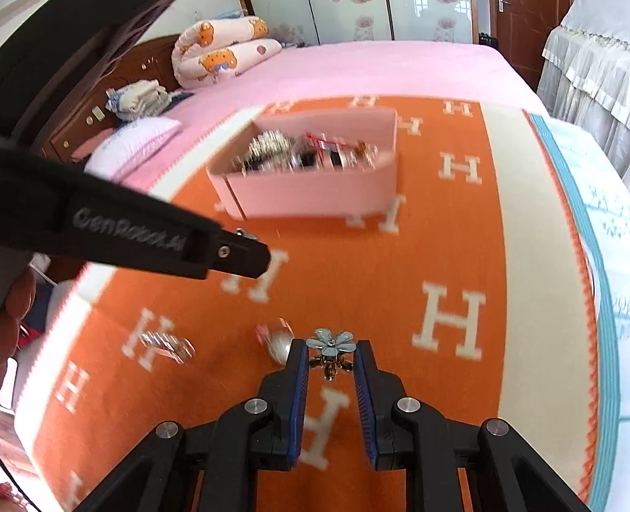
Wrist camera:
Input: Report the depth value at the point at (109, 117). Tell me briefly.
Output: Around 1284 millimetres.
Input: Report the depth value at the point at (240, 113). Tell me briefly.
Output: Around 516 millimetres.
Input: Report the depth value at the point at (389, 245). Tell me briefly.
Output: Around 218 millimetres.
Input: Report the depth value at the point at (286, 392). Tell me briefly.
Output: Around 83 millimetres.
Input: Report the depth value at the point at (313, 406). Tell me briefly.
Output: Around 152 millimetres.
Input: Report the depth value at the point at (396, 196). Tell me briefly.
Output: Around 253 millimetres.
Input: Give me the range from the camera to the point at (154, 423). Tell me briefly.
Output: 160 millimetres or so.
